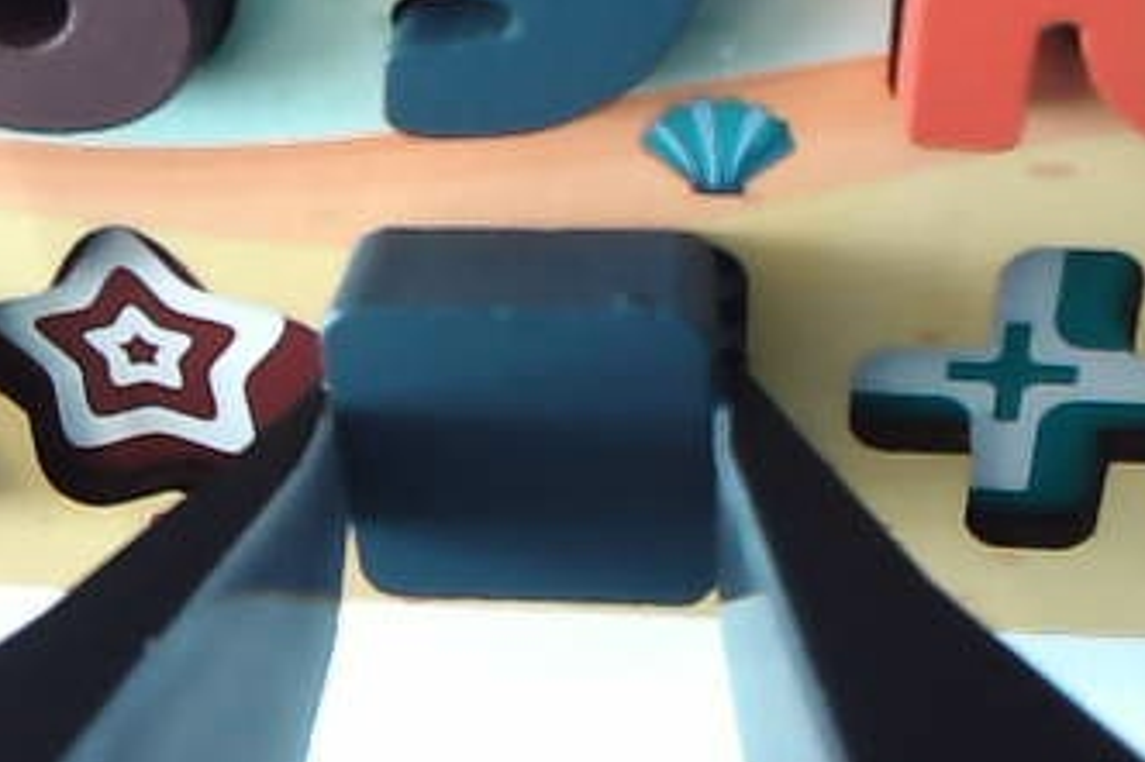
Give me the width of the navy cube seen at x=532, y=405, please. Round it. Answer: About 1 in.
